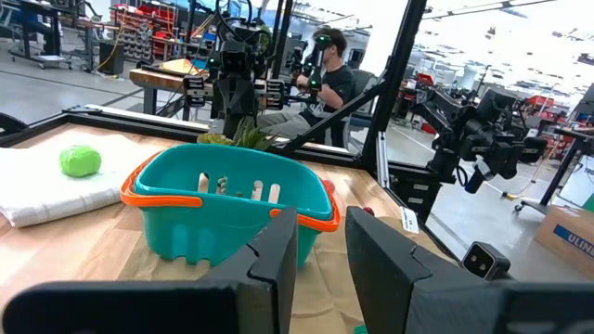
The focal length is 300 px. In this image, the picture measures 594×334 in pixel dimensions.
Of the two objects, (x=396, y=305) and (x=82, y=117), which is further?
(x=82, y=117)

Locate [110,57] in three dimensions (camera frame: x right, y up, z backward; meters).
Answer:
(-2.668, 1.601, -4.227)

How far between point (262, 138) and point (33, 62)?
5.791m

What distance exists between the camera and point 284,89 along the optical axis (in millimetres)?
583

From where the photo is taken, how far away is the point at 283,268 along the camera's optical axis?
0.224 ft

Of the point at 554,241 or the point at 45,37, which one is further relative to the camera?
the point at 45,37

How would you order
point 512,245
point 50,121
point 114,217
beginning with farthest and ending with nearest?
point 512,245 > point 50,121 > point 114,217

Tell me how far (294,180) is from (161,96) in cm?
187.7

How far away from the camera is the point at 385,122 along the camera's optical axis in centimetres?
78.3

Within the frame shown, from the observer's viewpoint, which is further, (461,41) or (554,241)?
(461,41)

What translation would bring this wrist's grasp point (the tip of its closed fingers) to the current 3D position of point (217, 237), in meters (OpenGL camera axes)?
(-0.095, -0.051, -0.204)

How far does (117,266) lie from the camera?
0.310 meters

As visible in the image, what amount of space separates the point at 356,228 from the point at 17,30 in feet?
19.923

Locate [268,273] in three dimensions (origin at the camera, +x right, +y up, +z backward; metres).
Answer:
(-0.006, -0.021, -0.061)

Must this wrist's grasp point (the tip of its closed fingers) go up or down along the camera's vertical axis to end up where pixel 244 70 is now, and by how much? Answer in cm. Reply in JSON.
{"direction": "up", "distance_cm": 20.0}

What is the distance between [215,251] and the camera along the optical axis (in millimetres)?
327

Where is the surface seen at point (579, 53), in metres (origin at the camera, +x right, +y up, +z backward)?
(3.216, 1.335, -3.416)

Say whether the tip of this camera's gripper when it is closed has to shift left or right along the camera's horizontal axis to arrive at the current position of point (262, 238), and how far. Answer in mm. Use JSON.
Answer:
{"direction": "left", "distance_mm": 20}

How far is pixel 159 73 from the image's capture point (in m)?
1.790

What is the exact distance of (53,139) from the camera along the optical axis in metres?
0.567

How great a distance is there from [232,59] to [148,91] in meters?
1.425

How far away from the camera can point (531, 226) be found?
315.8cm

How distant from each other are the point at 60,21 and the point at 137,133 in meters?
5.209

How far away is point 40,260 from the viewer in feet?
0.969

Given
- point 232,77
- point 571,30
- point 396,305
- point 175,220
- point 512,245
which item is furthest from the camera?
point 571,30

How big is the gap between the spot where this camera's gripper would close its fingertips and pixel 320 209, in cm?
27.0

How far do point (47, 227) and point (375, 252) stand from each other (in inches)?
15.94
